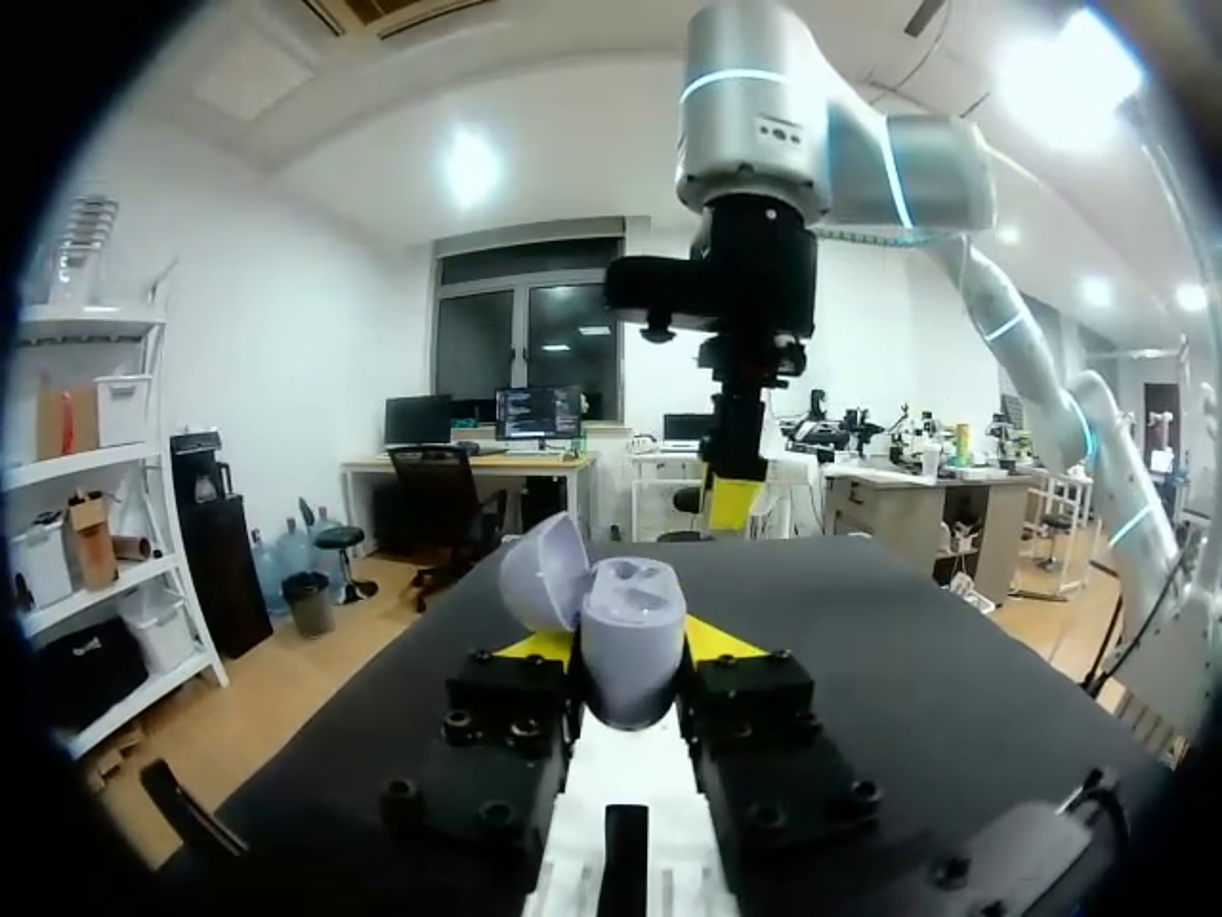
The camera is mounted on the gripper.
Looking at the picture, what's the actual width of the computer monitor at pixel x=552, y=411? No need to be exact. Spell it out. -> thirty-one centimetres
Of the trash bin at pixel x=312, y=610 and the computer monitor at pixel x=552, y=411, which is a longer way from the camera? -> the computer monitor
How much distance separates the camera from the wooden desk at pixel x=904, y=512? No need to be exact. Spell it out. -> one hundred thirty centimetres
